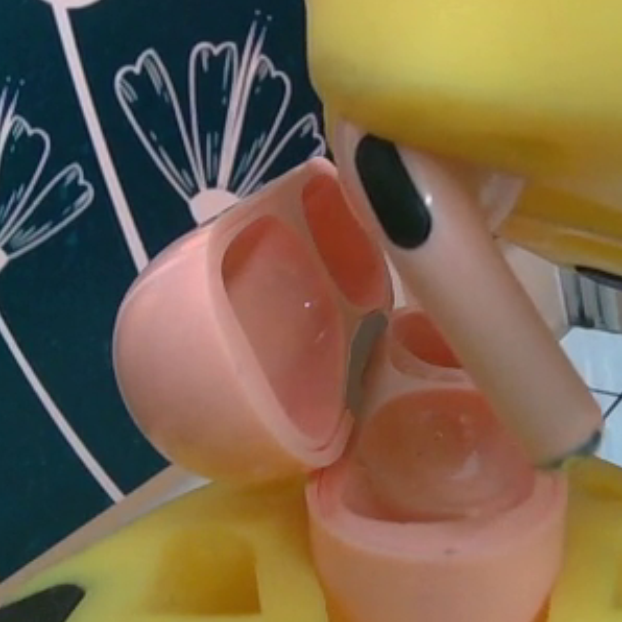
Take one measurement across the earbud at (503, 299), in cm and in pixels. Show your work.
Actual size: about 2.3 cm
Opposite edges: (400, 146), (597, 438)
Apparent size = sqrt((597 - 400)^2 + (438 - 146)^2) = 352 px
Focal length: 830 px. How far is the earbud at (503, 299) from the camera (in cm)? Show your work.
Distance from the camera = focal length * actual size / apparent size = 830 * 2.3 / 352 = 5.4 cm
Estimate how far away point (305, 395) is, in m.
0.07
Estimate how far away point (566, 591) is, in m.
0.06
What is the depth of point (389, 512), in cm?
6.6
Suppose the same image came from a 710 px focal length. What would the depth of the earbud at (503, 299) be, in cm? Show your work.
Distance from the camera = focal length * actual size / apparent size = 710 * 2.3 / 352 = 4.6 cm
